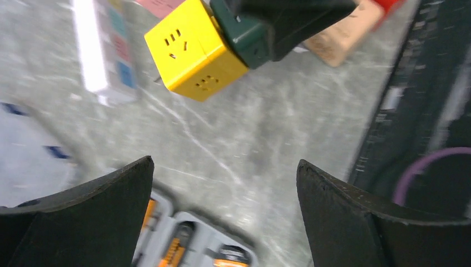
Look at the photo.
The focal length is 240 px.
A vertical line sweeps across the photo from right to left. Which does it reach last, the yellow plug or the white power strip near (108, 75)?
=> the white power strip
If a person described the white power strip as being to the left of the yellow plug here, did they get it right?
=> yes
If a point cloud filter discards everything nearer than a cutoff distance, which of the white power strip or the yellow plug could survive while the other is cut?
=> the white power strip
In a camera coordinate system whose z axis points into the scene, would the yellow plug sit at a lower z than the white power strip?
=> yes
